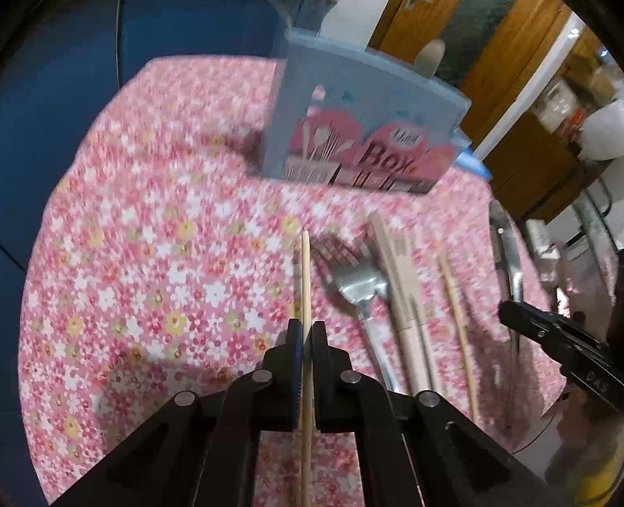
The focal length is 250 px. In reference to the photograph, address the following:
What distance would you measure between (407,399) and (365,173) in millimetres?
179

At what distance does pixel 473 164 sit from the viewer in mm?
352

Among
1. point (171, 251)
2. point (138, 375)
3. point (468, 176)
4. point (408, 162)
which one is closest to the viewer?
point (138, 375)

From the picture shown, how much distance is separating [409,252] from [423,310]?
1.95 inches

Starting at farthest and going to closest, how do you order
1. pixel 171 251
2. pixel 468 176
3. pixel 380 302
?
pixel 468 176 → pixel 380 302 → pixel 171 251

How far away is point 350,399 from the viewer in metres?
0.069

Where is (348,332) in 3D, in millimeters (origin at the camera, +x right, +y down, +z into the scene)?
(22, 47, 143)

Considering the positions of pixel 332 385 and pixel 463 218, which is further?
pixel 463 218

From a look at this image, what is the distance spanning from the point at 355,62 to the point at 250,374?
0.171 m

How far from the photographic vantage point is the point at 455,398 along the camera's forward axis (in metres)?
0.138

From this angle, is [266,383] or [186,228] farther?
[186,228]

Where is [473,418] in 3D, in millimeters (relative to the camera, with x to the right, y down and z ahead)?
(125, 125, 131)

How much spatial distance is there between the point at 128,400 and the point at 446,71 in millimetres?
1598

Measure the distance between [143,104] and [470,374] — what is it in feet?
1.367

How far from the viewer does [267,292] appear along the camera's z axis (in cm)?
14.2

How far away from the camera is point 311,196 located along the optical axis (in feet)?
0.626

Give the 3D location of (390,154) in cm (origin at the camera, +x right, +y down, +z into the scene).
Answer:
(6.3, -8.1, 18.6)

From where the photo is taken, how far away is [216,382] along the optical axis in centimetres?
10.8

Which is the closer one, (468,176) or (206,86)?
(206,86)

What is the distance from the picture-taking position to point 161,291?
122mm

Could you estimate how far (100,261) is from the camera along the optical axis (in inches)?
4.56

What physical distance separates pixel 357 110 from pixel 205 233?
130 mm

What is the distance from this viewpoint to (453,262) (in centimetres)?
20.5
